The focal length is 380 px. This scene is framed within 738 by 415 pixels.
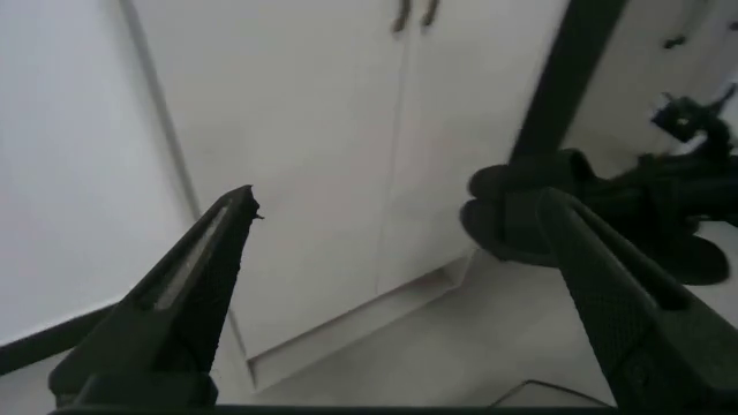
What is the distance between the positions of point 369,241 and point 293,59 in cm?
32.7

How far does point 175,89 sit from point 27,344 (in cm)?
67.8

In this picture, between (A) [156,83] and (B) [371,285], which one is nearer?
(A) [156,83]

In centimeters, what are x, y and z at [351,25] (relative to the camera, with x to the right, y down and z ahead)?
(-1.5, -18.6, 37.2)

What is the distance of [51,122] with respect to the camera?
1.711 feet

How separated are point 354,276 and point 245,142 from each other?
0.341 m

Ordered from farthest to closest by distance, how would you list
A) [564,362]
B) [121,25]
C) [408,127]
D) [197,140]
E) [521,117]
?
1. [564,362]
2. [521,117]
3. [408,127]
4. [197,140]
5. [121,25]

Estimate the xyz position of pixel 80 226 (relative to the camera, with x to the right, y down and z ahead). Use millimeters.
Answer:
(-473, 21, 621)

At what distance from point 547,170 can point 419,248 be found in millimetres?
356

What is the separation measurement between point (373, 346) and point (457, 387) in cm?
19.3

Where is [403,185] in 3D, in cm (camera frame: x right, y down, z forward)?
(5.5, -4.3, 57.1)

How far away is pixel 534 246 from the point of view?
338mm

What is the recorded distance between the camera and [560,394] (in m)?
0.783

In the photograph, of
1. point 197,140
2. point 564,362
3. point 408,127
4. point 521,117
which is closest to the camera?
point 197,140

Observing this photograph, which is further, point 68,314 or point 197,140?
point 68,314

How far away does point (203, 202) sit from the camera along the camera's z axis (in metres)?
0.384

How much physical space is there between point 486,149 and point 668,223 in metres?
0.330

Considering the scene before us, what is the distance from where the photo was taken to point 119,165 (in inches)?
23.62

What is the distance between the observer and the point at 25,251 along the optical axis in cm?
59.6

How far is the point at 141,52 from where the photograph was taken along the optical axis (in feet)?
0.918

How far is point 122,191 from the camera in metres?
0.626

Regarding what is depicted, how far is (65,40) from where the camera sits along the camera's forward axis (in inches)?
18.99
